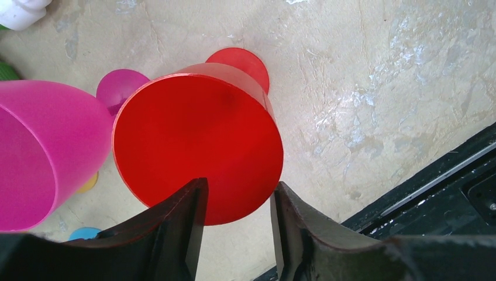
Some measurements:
- To crop this photo so the red cup @ (x=195, y=128) stays in but the pink cup @ (x=55, y=121) is cut off, which side should I trim from, right or left?
= left
- If a robot used the pink cup @ (x=55, y=121)'s position as its estimate of where the red cup @ (x=195, y=128) is, which way would that estimate be off in the image, left or right?
= left
